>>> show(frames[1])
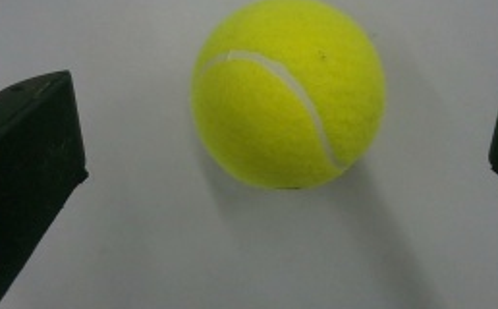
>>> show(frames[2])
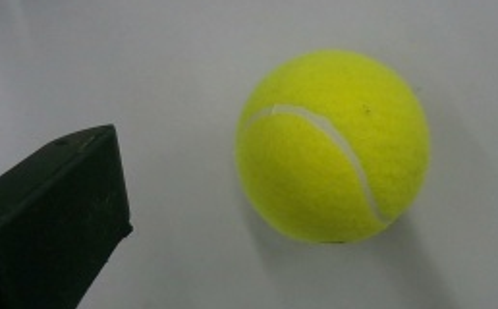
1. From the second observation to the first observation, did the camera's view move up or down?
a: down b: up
a
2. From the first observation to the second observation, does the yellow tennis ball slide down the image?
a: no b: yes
b
